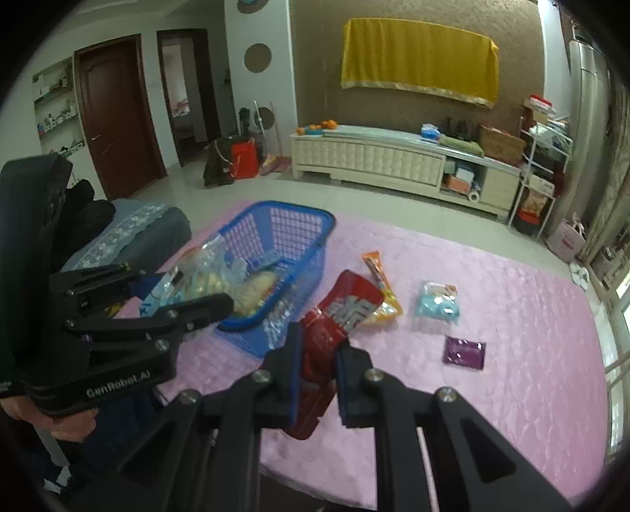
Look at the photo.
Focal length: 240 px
Kindly provide the distance between the orange stick packet seen at [375, 268] and the snack bag seen at [205, 275].
=> 34 cm
Is the snack bag seen at [205, 275] or the spot at [425, 200] the nearer one?
=> the snack bag seen at [205, 275]
Tell me how far it is between the basket seen at [275, 228] and the red pouch seen at [338, 315].
=> 39 cm
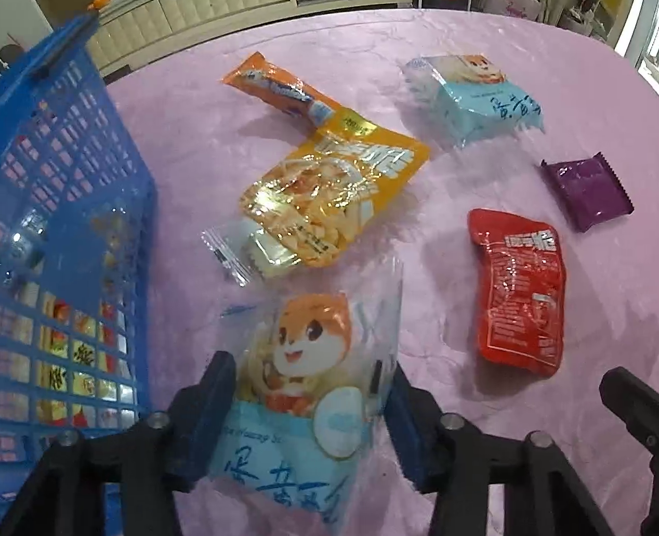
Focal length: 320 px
Kindly provide the distance between the spot at [528, 262] and the spot at [225, 110].
=> 23 cm
Is the spot at [528, 262] or the spot at [332, 109] the nearer one?
=> the spot at [528, 262]
Tell me how far it is between the spot at [190, 185] and the spot at [332, 109].
=> 10 cm
